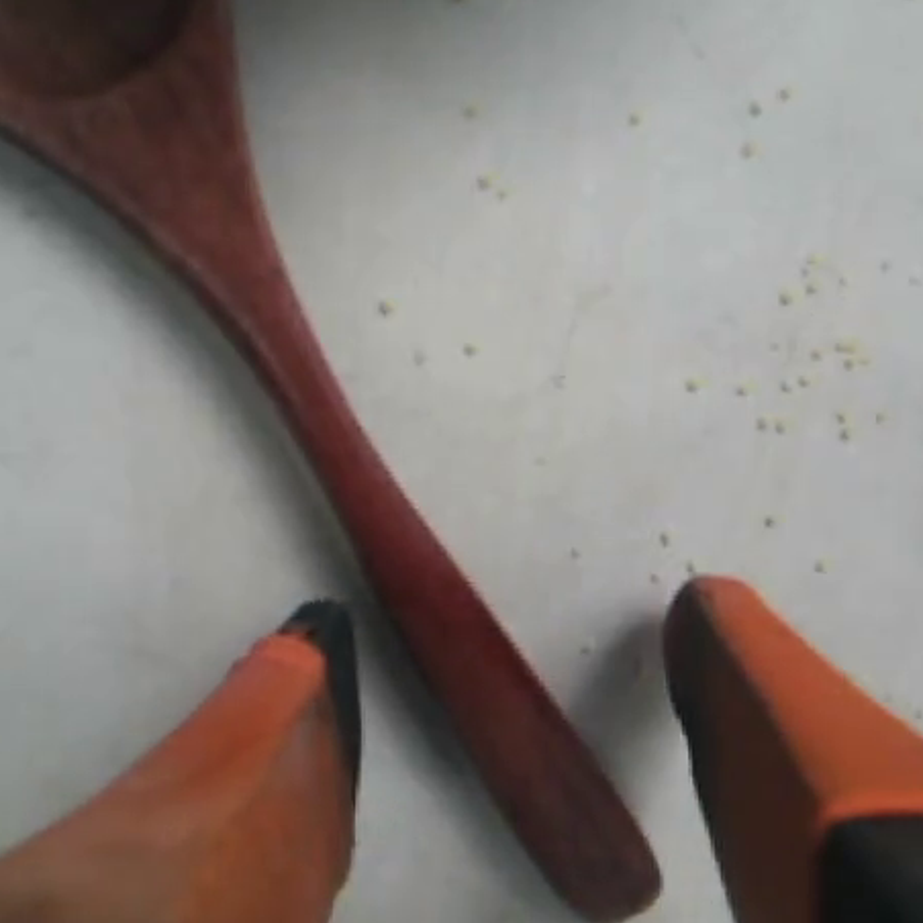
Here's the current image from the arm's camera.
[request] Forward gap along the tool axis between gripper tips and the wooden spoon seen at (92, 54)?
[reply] 0.5 in
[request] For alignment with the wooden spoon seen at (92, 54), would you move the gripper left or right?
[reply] left
